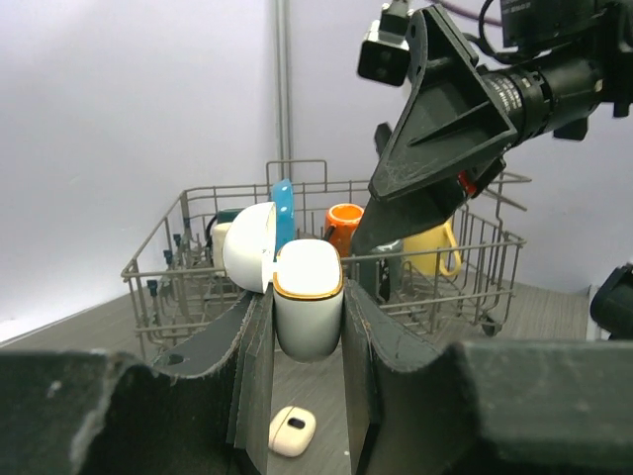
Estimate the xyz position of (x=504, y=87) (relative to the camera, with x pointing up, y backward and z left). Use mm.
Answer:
(102, -259, -126)

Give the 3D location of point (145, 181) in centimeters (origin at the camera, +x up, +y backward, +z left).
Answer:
(11.2, -74.6, 33.1)

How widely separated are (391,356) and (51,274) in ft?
2.400

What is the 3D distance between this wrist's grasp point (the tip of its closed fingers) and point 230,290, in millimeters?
566

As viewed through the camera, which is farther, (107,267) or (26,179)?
(107,267)

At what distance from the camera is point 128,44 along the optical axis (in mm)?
665

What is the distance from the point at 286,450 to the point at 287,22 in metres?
0.906

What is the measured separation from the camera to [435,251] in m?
0.524

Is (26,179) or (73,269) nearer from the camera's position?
(26,179)

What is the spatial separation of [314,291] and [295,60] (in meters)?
0.939

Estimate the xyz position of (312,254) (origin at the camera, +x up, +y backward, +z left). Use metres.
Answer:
(-0.005, -0.129, 0.002)

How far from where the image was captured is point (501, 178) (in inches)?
28.29

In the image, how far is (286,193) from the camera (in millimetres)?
492

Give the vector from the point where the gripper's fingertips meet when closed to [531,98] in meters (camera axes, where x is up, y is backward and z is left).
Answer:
(0.113, -0.110, -0.147)

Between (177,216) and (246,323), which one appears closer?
(246,323)

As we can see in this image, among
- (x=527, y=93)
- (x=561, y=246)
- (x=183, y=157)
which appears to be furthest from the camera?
(x=183, y=157)

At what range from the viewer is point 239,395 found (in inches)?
2.76

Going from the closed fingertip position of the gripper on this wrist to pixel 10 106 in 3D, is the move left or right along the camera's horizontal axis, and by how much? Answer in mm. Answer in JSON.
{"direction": "left", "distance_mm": 440}

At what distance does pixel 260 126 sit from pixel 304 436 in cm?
75.5

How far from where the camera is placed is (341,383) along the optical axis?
0.487 meters

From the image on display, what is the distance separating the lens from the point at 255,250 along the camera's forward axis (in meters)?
0.119

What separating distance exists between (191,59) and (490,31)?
556 millimetres

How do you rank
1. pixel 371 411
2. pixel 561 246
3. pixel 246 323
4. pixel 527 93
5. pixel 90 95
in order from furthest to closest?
pixel 561 246 > pixel 90 95 > pixel 527 93 > pixel 246 323 > pixel 371 411

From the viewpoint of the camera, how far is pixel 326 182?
0.949 m

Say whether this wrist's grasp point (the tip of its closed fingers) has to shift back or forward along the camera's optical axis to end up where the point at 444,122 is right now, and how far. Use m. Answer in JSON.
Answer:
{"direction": "forward", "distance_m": 0.074}

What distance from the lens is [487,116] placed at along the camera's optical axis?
0.709ft

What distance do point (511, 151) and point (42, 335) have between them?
85.4cm
